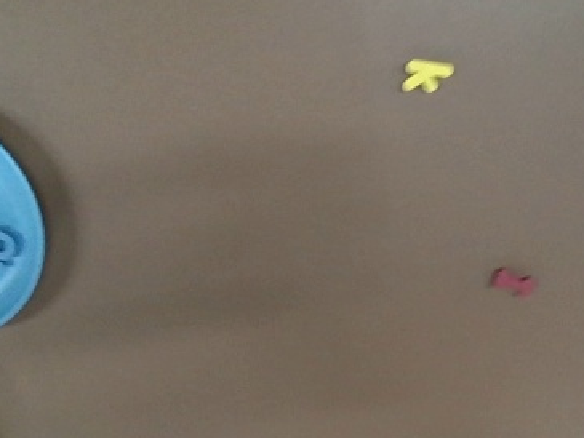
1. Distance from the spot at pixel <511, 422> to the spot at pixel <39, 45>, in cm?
50.7 centimetres
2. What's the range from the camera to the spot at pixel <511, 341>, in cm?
52.4 centimetres
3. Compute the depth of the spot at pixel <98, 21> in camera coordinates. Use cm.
48.3 centimetres
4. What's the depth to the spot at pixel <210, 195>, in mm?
511 millimetres
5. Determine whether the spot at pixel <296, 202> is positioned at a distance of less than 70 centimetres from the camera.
yes
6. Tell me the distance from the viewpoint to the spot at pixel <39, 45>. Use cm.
49.1 centimetres
